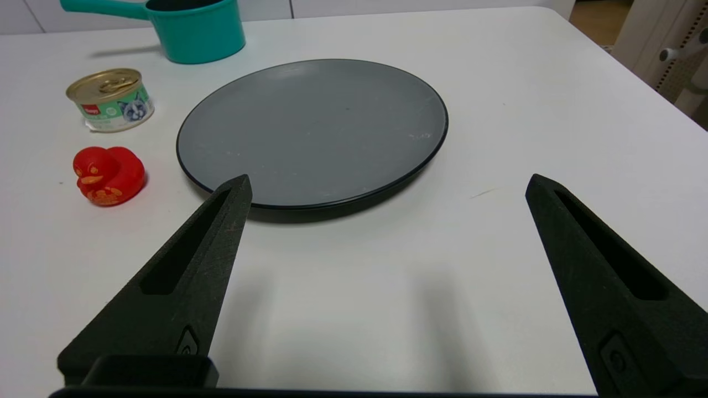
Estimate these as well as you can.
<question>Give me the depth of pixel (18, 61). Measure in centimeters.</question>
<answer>50.5 centimeters</answer>
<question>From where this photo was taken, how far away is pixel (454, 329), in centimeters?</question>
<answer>18.7 centimeters</answer>
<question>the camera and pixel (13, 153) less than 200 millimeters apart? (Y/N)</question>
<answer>N</answer>
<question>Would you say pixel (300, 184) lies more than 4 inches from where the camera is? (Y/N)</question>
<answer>Y</answer>
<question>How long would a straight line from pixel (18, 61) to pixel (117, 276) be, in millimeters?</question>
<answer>495 millimeters</answer>
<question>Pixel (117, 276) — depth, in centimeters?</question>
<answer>22.5 centimeters</answer>
